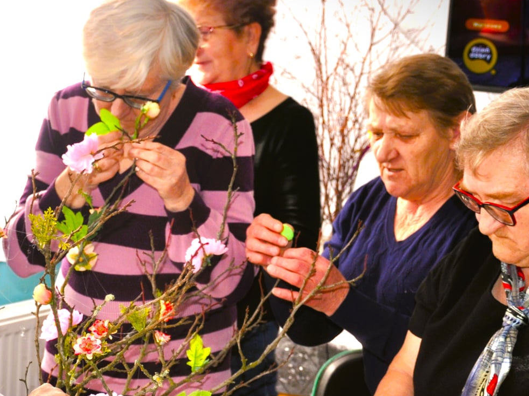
Measured from the camera, the patterned neck scarf at (493, 371) is 190cm away.
The black-framed glasses at (494, 207) lie at roughly 187cm from the camera.
The camera depth at the red neck scarf at (243, 86) is 275cm.
